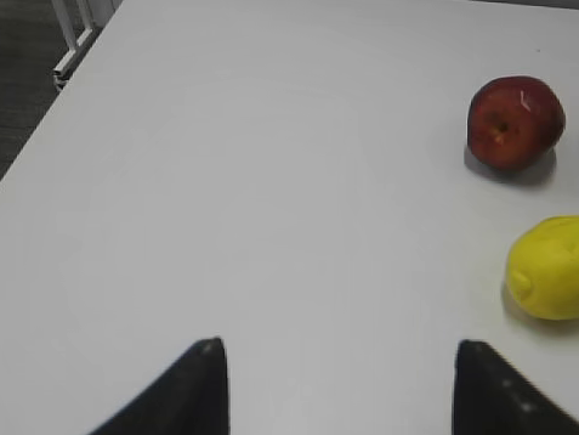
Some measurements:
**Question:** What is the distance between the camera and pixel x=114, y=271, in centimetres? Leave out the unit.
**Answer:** 40.6

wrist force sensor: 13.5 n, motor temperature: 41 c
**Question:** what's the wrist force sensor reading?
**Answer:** 13.5 n

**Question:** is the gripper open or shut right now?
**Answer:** open

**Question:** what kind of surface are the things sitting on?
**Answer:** a plain white tabletop

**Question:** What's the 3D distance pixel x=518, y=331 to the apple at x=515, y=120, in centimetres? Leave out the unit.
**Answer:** 14.6

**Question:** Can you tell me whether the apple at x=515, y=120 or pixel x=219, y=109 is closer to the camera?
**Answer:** apple at x=515, y=120

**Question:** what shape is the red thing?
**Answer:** roundish, like a ball

